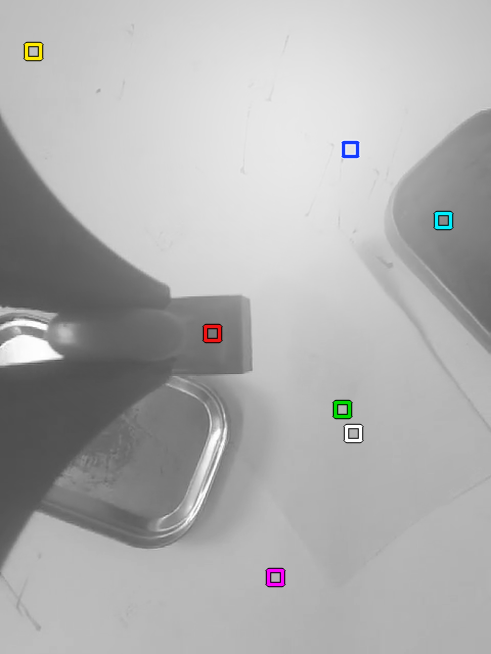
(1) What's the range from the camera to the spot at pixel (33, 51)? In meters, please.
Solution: Estimated at 0.270 meters.
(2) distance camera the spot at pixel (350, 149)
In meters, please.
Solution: Estimated at 0.261 meters.
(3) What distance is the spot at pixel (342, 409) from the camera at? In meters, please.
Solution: Its depth is about 0.250 meters.
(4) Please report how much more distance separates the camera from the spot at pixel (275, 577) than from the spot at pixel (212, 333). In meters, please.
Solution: Roughly 0.118 meters farther from the camera.
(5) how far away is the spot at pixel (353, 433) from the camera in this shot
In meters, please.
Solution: The camera is 0.249 meters from the spot at pixel (353, 433).
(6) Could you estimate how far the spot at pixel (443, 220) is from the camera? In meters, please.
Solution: 0.250 meters from the camera.
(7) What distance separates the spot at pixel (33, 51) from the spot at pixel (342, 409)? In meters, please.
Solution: 0.248 meters
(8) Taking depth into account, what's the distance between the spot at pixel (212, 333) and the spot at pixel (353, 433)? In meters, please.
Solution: That's roughly 0.145 meters.
